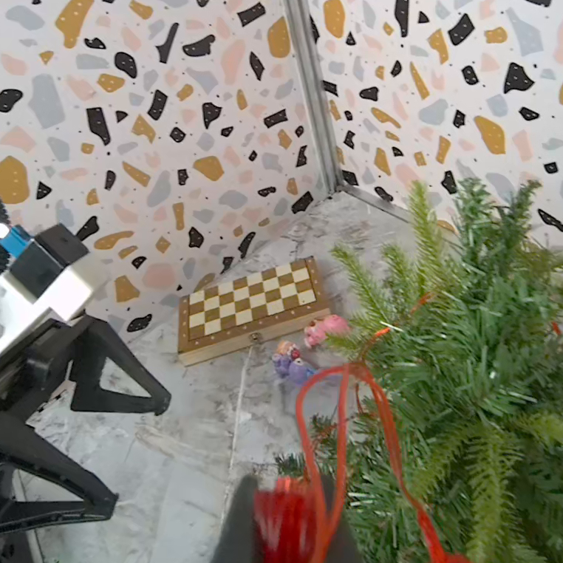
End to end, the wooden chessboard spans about 0.239 meters.
